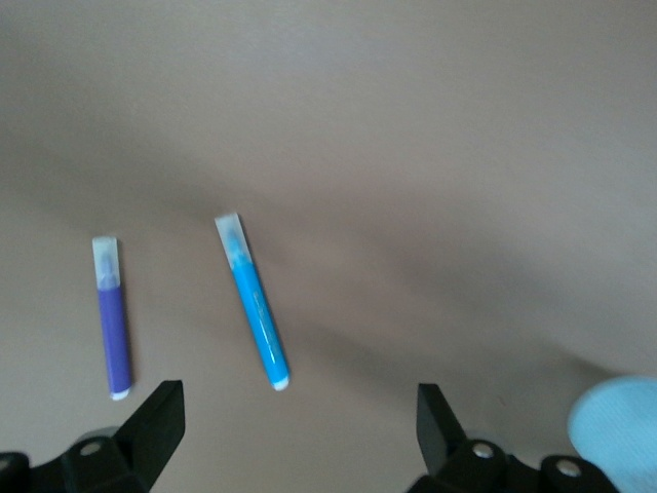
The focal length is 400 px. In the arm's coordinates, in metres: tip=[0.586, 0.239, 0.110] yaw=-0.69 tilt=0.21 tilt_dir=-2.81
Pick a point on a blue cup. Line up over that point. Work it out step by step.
Blue cup: pixel (616, 421)
Where the gripper would land: (331, 286)
Error right in the picture ~ 0.203 m
Error up in the picture ~ -0.097 m
Picture right, in the arm's axes = (cos(yaw), sin(yaw)) = (cos(-0.69), sin(-0.69)) = (0.771, -0.637)
Picture up, in the arm's axes = (-sin(yaw), cos(yaw)) = (0.637, 0.771)
Move = error right * picture right + error up * picture up = 0.203 * (0.771, -0.637) + (-0.097) * (0.637, 0.771) = (0.095, -0.204) m
Target = tip + move = (0.586, 0.239) + (0.095, -0.204) = (0.681, 0.035) m
Length of the move = sqrt(0.095**2 + (-0.204)**2) = 0.225 m
Lined up before moving (within 0.02 m)? 0.225 >= 0.02, so no
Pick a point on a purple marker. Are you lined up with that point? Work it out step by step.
Purple marker: pixel (113, 329)
Where the gripper would land: (331, 286)
Error right in the picture ~ -0.163 m
Error up in the picture ~ -0.037 m
Picture right, in the arm's axes = (cos(yaw), sin(yaw)) = (cos(-0.69), sin(-0.69)) = (0.771, -0.637)
Picture up, in the arm's axes = (-sin(yaw), cos(yaw)) = (0.637, 0.771)
Move = error right * picture right + error up * picture up = -0.163 * (0.771, -0.637) + (-0.037) * (0.637, 0.771) = (-0.149, 0.075) m
Target = tip + move = (0.586, 0.239) + (-0.149, 0.075) = (0.437, 0.314) m
Length of the move = sqrt((-0.149)**2 + 0.075**2) = 0.167 m
Lined up (within 0.02 m)? 0.167 >= 0.02, so no
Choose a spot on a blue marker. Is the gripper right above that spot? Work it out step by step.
Blue marker: pixel (255, 304)
Where the gripper would land: (331, 286)
Error right in the picture ~ -0.052 m
Error up in the picture ~ -0.012 m
Picture right, in the arm's axes = (cos(yaw), sin(yaw)) = (cos(-0.69), sin(-0.69)) = (0.771, -0.637)
Picture up, in the arm's axes = (-sin(yaw), cos(yaw)) = (0.637, 0.771)
Move = error right * picture right + error up * picture up = -0.052 * (0.771, -0.637) + (-0.012) * (0.637, 0.771) = (-0.048, 0.024) m
Target = tip + move = (0.586, 0.239) + (-0.048, 0.024) = (0.538, 0.263) m
Length of the move = sqrt((-0.048)**2 + 0.024**2) = 0.054 m
Lined up (within 0.02 m)? 0.054 >= 0.02, so no
